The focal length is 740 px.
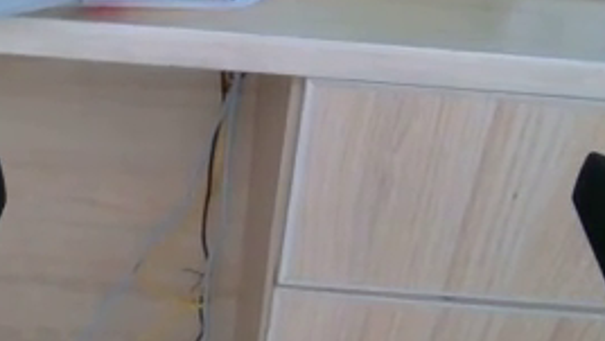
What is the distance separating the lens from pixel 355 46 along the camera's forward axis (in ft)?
1.102

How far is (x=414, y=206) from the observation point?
1.285ft

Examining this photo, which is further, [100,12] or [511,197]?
[511,197]

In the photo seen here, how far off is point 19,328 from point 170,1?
0.908m

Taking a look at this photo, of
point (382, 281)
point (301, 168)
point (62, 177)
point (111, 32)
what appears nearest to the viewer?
point (111, 32)

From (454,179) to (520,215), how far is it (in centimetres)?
4.4

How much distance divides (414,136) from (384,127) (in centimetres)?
1.5

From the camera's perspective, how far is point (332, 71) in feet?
1.116

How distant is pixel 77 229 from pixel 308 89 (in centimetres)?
70.9

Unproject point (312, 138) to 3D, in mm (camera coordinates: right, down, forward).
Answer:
(3, -15, 364)

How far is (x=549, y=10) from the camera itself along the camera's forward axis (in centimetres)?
39.4

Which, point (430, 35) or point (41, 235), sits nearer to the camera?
point (430, 35)

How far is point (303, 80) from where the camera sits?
34.7cm

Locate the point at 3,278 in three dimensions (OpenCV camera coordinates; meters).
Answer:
(-0.436, 0.158, 1.032)

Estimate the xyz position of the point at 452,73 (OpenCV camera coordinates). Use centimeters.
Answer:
(6.6, -4.3, 34.5)

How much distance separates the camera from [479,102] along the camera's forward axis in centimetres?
35.6

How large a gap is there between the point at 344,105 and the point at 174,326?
80.7 centimetres

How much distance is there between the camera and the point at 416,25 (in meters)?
0.360

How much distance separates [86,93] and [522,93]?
0.622m

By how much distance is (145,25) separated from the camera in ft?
1.062

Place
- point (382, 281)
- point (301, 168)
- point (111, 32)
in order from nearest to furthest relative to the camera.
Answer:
point (111, 32)
point (301, 168)
point (382, 281)

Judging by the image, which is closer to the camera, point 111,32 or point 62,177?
point 111,32

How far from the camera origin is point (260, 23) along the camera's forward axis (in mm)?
341
